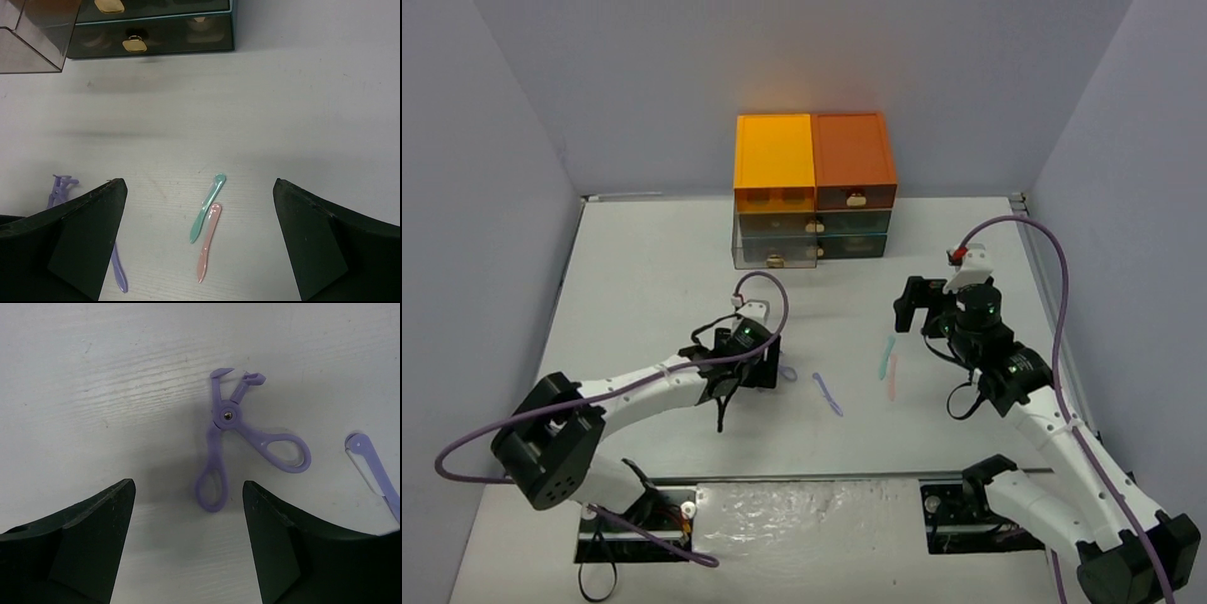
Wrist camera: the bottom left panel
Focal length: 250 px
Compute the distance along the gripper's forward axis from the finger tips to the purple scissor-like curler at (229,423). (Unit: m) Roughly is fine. about 0.03 meters
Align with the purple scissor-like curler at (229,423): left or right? right
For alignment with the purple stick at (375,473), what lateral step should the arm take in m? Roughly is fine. right: 0.14 meters
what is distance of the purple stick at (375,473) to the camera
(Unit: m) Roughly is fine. about 0.18 meters
